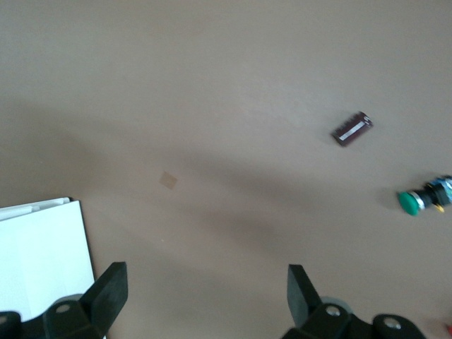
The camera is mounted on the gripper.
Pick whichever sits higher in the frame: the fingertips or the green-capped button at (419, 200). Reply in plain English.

The green-capped button at (419, 200) is higher in the frame.

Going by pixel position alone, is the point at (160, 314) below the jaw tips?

Yes.

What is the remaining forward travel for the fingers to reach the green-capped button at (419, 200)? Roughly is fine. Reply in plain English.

Measured along the approach axis, the fingertips are short of the green-capped button at (419, 200) by 23 centimetres.

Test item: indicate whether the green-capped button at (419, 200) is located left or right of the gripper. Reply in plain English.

With respect to the fingers, the green-capped button at (419, 200) is located on the right.

